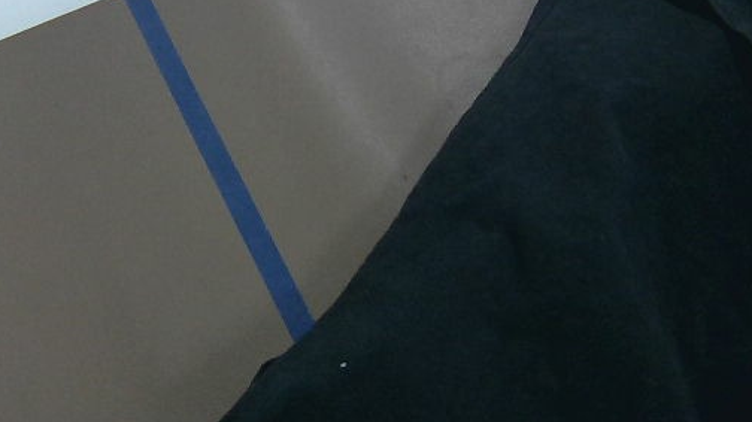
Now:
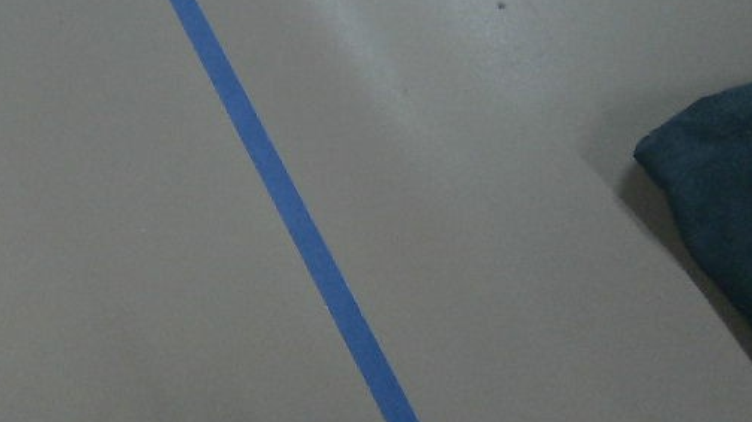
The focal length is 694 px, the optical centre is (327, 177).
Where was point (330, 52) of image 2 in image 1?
[327, 135]
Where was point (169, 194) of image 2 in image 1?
[160, 286]
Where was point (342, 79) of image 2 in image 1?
[338, 163]
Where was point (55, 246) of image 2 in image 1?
[44, 341]
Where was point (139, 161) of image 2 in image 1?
[130, 251]
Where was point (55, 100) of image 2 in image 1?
[47, 186]
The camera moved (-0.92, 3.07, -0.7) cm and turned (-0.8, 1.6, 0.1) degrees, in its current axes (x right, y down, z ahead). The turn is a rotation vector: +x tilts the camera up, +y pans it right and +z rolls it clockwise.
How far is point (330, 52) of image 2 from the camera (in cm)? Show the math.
Same point in image 1: (327, 135)
Lens distortion: small
Corrected for the turn = (327, 135) rotated by (0.8, -1.6, -0.1) degrees = (308, 125)
Parallax in y = 125 - 52 = 73 px
Pixels from centre = 125 - 177 = -52 px
Depth = (focal length * move down - pixels from centre * move ahead) / parallax = (694 * 3.07 - (-52) * (-0.7)) / 73 = (2130.58 - 36.4) / 73 = 2094.18 / 73 = 28.7 cm
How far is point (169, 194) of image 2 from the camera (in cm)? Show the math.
Same point in image 1: (160, 286)
Lens distortion: small
Corrected for the turn = (160, 286) rotated by (0.8, -1.6, -0.1) degrees = (140, 277)
Parallax in y = 277 - 194 = 83 px
Pixels from centre = 277 - 177 = 100 px
Depth = (focal length * move down - pixels from centre * move ahead) / parallax = (694 * 3.07 - 100 * (-0.7)) / 83 = (2130.58 - (-70)) / 83 = 2200.58 / 83 = 26.5 cm
